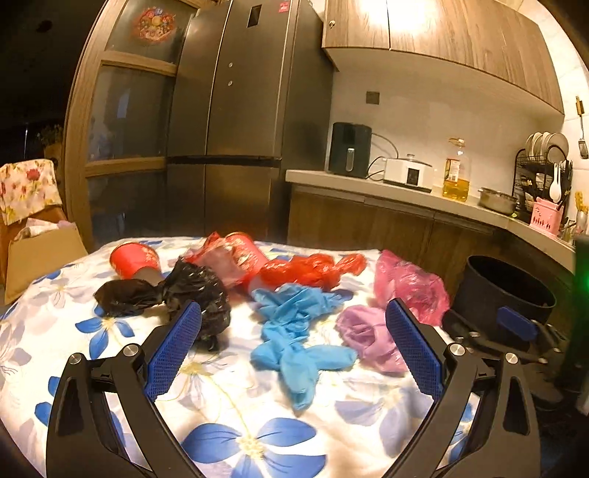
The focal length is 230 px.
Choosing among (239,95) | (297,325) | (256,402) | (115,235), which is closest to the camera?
(256,402)

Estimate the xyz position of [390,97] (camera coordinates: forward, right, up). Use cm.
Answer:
(113.7, 61.9, 90.6)

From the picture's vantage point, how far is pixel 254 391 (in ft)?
0.544

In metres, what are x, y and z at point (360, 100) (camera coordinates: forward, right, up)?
(1.220, 0.433, 0.905)

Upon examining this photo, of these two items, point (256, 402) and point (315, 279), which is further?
point (315, 279)

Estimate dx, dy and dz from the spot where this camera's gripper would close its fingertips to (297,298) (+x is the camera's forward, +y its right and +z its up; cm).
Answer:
(11.8, 0.6, -3.0)

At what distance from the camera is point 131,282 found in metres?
0.222

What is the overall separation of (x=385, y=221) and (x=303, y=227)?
359mm

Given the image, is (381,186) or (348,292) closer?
(348,292)

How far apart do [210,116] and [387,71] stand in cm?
110.8

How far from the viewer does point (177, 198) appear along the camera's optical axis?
3.663ft

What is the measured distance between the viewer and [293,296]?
24.9cm

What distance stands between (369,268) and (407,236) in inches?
18.42

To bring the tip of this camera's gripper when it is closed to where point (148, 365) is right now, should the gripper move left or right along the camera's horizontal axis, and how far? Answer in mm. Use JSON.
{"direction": "left", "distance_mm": 52}

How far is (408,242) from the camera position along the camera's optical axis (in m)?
0.838

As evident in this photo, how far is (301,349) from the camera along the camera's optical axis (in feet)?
0.679

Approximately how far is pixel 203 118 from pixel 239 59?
33.7 cm

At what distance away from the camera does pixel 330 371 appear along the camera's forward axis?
196mm

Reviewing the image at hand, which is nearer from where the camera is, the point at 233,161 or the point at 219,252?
the point at 219,252

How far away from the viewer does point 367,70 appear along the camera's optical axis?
1.102 meters

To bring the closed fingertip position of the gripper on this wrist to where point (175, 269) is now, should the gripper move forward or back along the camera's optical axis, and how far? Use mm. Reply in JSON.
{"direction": "forward", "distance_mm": 53}

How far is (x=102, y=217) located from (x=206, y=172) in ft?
2.045

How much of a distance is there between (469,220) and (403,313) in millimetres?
899

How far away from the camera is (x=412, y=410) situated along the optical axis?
0.146 meters

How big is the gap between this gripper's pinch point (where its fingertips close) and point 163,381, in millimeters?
85

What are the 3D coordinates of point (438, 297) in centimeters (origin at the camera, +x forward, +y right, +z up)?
(26.8, 20.7, -8.0)

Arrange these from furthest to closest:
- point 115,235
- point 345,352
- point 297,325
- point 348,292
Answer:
1. point 115,235
2. point 348,292
3. point 297,325
4. point 345,352
